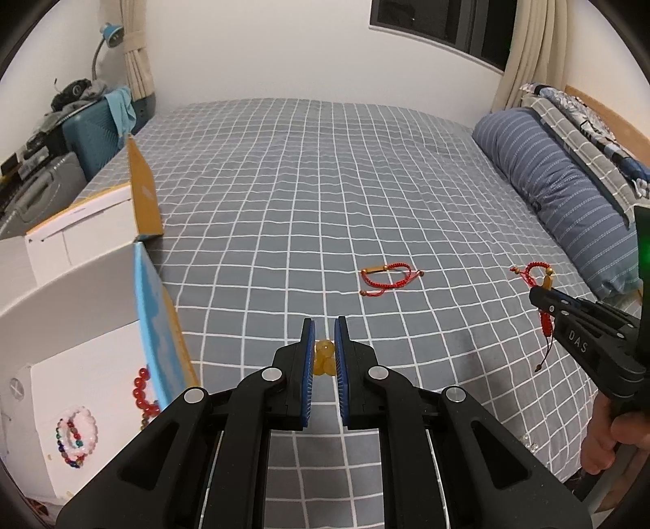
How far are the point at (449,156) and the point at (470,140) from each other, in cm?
24.3
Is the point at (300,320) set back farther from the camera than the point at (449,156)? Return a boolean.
False
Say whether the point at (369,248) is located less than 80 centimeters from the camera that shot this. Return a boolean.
True
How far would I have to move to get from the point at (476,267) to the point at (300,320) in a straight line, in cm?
32.1
